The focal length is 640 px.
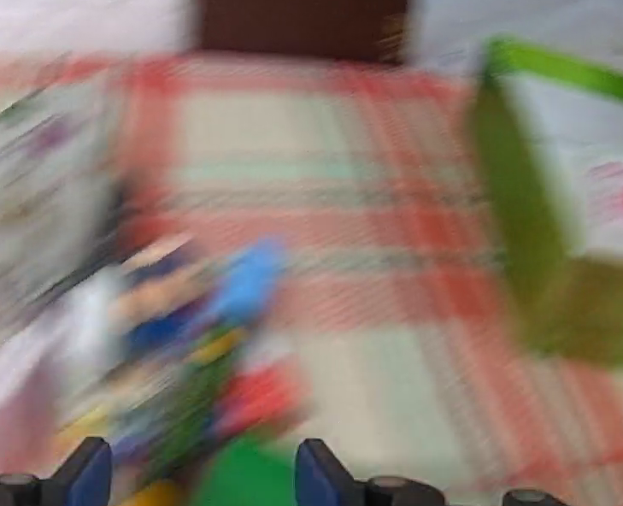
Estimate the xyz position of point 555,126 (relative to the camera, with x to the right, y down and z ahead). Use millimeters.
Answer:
(171, -88, 418)

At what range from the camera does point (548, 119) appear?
0.413 metres

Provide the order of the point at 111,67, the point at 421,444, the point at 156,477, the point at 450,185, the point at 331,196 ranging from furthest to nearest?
1. the point at 111,67
2. the point at 450,185
3. the point at 331,196
4. the point at 421,444
5. the point at 156,477

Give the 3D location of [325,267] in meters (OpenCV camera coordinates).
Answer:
(0.006, 0.006, 0.297)

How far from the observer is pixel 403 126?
1.344 feet

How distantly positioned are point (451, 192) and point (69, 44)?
298mm

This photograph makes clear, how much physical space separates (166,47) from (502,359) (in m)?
0.336

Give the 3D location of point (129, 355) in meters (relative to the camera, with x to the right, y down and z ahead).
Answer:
(-0.066, 0.037, 0.223)

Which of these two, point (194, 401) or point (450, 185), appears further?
point (450, 185)

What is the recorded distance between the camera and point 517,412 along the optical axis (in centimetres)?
25.3

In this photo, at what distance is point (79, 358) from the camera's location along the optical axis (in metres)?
0.199

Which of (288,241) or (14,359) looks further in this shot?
(288,241)

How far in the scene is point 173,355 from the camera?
226 millimetres

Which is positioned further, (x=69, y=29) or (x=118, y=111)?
(x=69, y=29)

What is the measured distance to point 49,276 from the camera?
224mm

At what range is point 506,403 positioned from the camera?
0.255 m

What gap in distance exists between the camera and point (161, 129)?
0.367 metres

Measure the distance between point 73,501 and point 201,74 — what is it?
374 mm

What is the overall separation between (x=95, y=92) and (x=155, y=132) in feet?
0.230

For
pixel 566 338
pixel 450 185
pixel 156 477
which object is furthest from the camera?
pixel 450 185

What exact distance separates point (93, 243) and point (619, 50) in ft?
1.621

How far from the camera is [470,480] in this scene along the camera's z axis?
224 millimetres

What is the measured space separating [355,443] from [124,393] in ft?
0.283
